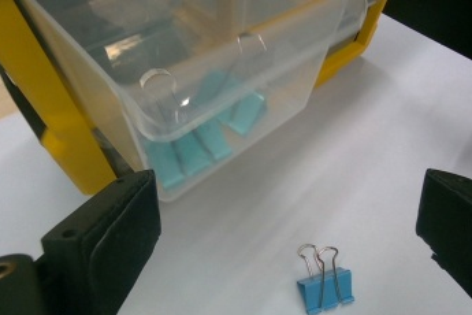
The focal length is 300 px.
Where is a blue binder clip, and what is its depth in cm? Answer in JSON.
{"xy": [326, 288], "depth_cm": 23.8}
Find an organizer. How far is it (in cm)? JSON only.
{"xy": [190, 71], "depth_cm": 9.1}
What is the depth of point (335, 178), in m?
0.32
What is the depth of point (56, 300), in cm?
5.9
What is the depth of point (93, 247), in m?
0.06
